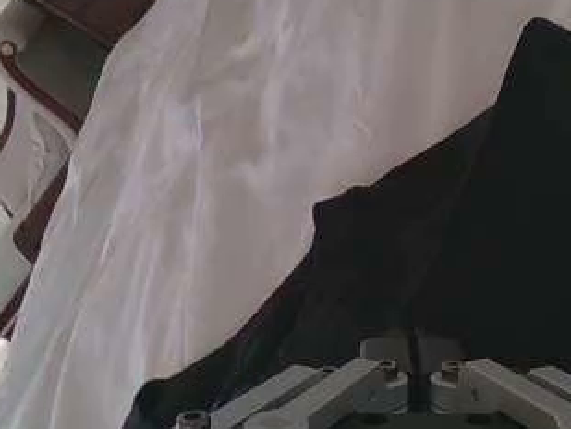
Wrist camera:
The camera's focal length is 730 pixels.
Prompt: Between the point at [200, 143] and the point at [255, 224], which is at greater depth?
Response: the point at [200, 143]

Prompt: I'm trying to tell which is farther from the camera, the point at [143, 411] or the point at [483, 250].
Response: the point at [143, 411]

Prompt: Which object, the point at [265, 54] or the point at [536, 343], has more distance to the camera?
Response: the point at [265, 54]

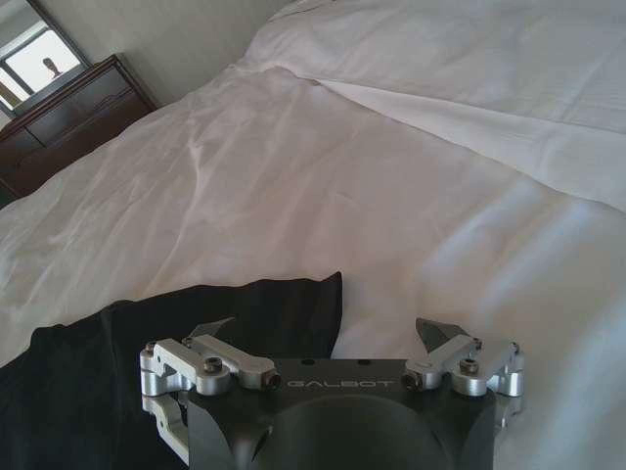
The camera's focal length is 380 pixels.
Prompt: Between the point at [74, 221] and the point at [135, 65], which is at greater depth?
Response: the point at [135, 65]

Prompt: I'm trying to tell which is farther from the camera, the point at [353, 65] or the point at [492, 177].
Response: the point at [353, 65]

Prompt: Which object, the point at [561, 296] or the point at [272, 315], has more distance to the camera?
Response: the point at [272, 315]

